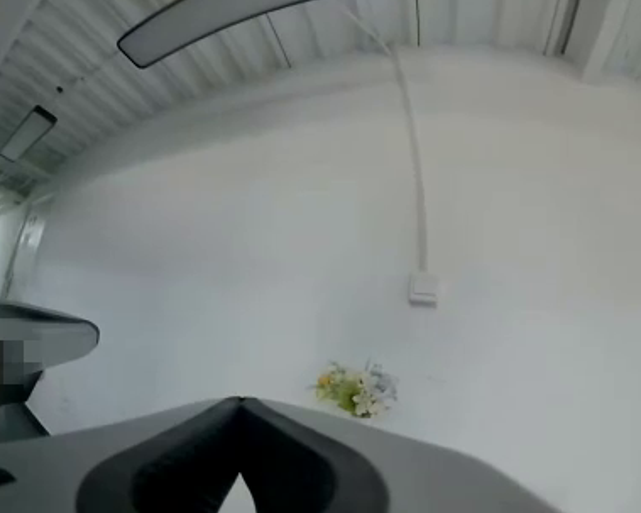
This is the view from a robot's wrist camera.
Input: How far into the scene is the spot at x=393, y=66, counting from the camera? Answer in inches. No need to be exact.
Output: approx. 48 inches
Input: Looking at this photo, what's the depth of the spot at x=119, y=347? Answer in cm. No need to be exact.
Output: approx. 98 centimeters
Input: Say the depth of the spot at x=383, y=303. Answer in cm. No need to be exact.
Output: approx. 85 centimeters
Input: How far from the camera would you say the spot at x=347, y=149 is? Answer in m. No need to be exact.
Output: approx. 1.09 meters
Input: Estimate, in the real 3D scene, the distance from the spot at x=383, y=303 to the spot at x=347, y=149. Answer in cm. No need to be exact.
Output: approx. 65 centimeters
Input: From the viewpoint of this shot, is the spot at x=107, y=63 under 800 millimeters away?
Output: no
